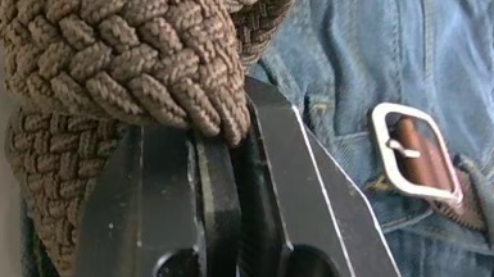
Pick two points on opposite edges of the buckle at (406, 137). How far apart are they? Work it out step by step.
Actual size ~ 4.7 cm
Endpoints: (394, 104), (430, 200)
Apparent size = sqrt((430 - 394)**2 + (200 - 104)**2) = 103 px
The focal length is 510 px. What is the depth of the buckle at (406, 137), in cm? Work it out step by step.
Distance from the camera = focal length * actual size / apparent size = 510 * 4.7 / 103 = 23.3 cm
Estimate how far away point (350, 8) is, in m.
0.25
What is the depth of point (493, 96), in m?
0.40
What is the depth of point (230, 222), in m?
0.06
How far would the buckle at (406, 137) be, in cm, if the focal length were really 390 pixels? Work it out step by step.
Distance from the camera = focal length * actual size / apparent size = 390 * 4.7 / 103 = 17.8 cm
